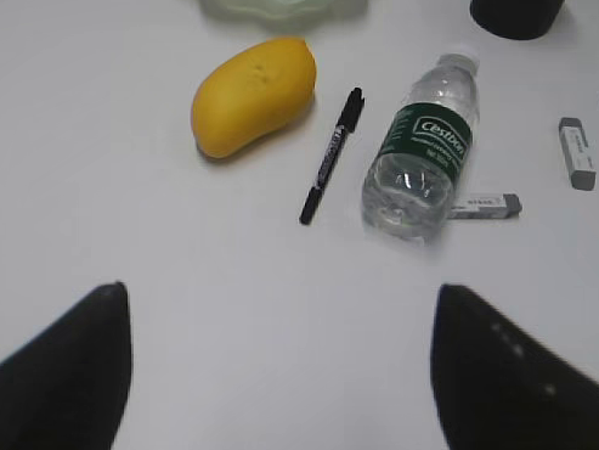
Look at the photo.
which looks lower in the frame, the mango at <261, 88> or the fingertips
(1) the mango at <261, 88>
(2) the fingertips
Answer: 2
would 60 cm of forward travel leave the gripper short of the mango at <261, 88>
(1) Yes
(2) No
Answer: 2
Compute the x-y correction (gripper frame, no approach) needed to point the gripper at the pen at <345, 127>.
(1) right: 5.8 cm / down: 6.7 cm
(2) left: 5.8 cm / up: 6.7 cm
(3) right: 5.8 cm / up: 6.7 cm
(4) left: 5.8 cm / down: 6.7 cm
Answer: 1
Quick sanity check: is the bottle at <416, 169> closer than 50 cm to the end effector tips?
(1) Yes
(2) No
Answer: 1
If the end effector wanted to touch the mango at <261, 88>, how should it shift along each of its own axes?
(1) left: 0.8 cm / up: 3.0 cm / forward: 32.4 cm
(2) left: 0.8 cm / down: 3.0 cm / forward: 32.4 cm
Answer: 2
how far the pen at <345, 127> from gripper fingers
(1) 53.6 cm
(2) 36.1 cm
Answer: 2
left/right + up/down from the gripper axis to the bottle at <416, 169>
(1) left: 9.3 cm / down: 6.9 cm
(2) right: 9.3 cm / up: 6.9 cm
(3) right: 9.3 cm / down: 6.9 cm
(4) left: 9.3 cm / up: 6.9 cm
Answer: 3
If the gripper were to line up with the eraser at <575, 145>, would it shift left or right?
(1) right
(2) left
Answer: 1
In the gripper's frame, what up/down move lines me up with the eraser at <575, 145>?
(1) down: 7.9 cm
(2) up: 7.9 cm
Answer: 1
